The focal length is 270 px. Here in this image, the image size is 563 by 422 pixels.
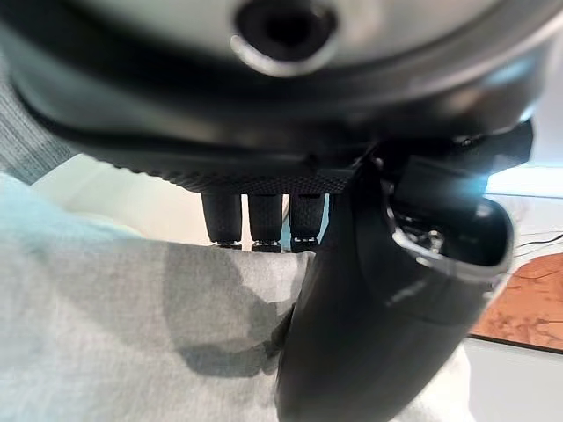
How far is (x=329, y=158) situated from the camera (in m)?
0.069

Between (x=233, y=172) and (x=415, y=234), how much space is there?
2.07 inches

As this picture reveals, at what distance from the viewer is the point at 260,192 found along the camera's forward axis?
0.097 m

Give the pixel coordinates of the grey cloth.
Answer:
(133, 333)

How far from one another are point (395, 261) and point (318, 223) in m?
0.063

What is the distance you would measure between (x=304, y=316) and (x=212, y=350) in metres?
0.048

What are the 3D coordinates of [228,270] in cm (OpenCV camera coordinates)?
(-2.9, 2.2, 11.8)

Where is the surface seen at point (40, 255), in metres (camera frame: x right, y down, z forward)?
(-0.096, 0.013, 0.100)

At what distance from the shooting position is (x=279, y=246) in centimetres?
14.4

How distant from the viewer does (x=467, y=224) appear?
0.068m

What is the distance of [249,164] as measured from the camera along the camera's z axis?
0.235 feet

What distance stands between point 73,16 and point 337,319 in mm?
92

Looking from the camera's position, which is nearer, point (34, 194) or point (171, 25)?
point (171, 25)

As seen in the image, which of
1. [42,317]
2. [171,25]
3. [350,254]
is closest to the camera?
[171,25]

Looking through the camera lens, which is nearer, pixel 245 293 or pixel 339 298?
pixel 339 298

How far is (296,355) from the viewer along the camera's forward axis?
0.102m

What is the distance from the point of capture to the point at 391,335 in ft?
0.242

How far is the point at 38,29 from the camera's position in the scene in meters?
0.046
